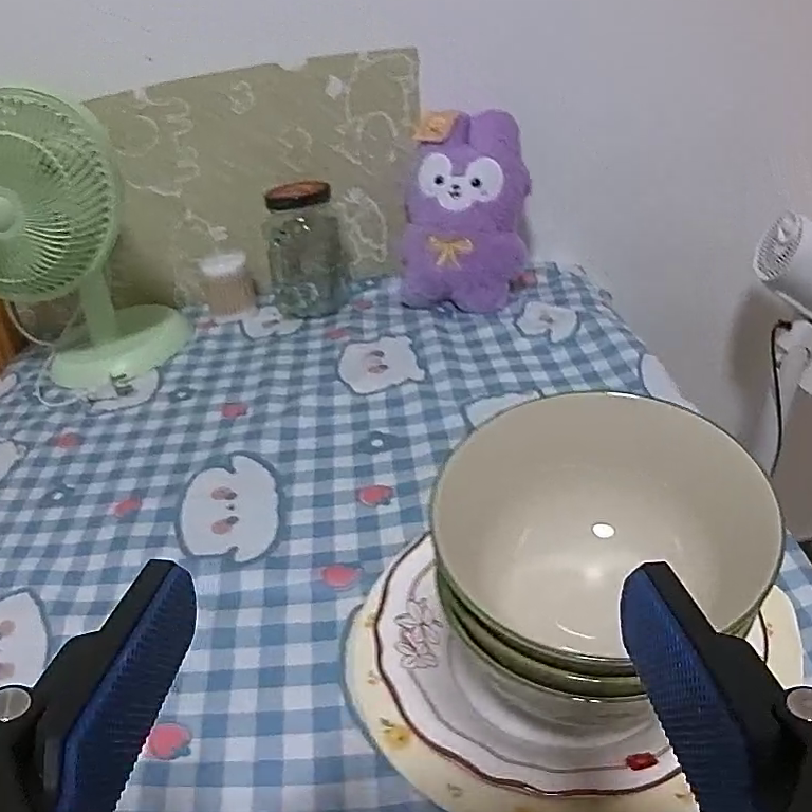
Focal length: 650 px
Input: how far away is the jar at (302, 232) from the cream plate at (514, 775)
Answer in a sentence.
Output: A straight line from the cream plate at (514, 775) to the jar at (302, 232) would be 567mm long.
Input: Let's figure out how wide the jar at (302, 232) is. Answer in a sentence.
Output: The jar at (302, 232) is roughly 79mm across.
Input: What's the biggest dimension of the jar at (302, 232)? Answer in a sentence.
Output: Based on the photo, the length of the jar at (302, 232) is estimated at 150mm.
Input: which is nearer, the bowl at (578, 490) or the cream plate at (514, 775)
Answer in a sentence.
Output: In the depth comparison of the bowl at (578, 490) and the cream plate at (514, 775), the closer one is the cream plate.
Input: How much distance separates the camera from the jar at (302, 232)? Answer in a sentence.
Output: The camera sees the jar at (302, 232) at a depth of 659mm.
